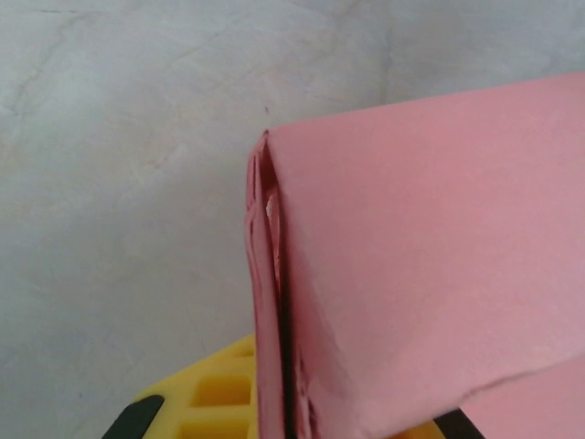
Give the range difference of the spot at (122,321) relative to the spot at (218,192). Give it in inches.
About -1 in.

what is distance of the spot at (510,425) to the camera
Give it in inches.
About 5 in.

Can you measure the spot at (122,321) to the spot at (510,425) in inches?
About 6 in.

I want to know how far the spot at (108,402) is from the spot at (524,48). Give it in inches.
About 11 in.

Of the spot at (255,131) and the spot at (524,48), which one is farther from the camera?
The spot at (524,48).

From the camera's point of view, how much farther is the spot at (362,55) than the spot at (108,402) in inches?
About 3 in.

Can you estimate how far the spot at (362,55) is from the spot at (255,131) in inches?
About 3 in.

